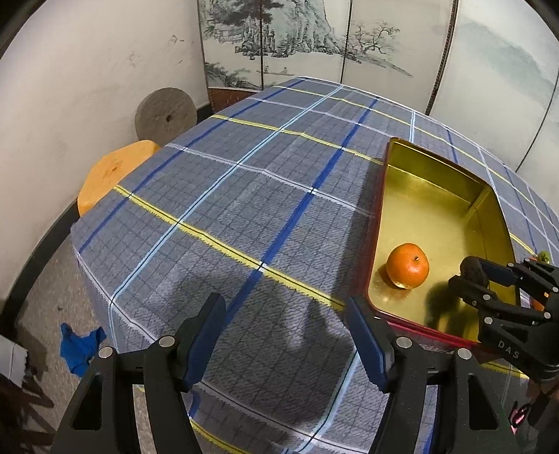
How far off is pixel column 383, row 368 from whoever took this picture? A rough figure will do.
approx. 6 cm
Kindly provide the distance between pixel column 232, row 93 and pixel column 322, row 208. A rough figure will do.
approx. 152 cm
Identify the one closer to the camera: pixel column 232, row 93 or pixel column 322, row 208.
pixel column 322, row 208
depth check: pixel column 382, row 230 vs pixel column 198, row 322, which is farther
pixel column 382, row 230
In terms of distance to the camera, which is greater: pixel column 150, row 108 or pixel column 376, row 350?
pixel column 150, row 108
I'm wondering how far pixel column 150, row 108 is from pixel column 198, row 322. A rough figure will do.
approx. 150 cm
